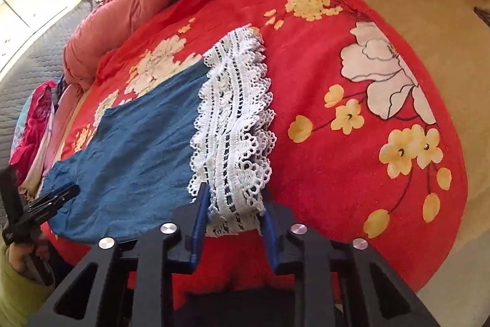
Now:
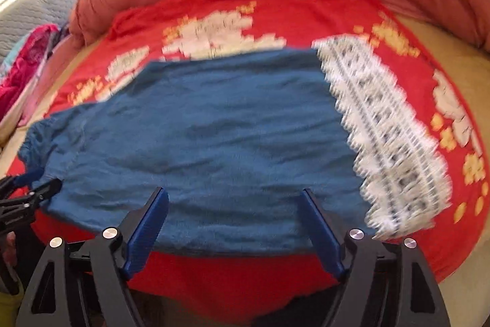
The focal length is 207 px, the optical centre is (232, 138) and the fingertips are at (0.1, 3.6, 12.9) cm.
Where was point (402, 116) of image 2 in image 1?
[243, 100]
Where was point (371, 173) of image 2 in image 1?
[198, 167]
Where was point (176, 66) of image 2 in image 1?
[123, 109]
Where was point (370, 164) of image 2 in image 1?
[199, 159]
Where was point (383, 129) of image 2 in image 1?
[219, 121]
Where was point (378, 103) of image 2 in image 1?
[227, 95]
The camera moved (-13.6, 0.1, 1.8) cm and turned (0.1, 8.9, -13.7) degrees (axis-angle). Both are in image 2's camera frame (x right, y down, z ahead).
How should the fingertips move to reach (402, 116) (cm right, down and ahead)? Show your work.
In image 1: (243, 100)
Lens distortion: too large to triangulate
Depth by eye ≈ 12.0 cm
Right of the camera ≈ 13.3 cm
Down from the camera ≈ -1.7 cm
Offset = (right, down, depth) - fingertips = (13.3, -1.7, 12.0) - (0.1, 3.6, 12.9) = (13.2, -5.3, -0.9) cm
Would the fingertips close on that exact spot? no
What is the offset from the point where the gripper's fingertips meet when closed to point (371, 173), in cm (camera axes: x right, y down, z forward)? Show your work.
In image 1: (198, 167)
Lens distortion: too large to triangulate
Depth by eye ≈ 11.1 cm
Right of the camera ≈ 9.0 cm
Down from the camera ≈ 2.3 cm
Offset = (right, down, depth) - fingertips = (9.0, 2.3, 11.1) - (0.1, 3.6, 12.9) = (8.9, -1.3, -1.8) cm
Would the fingertips close on that exact spot? no
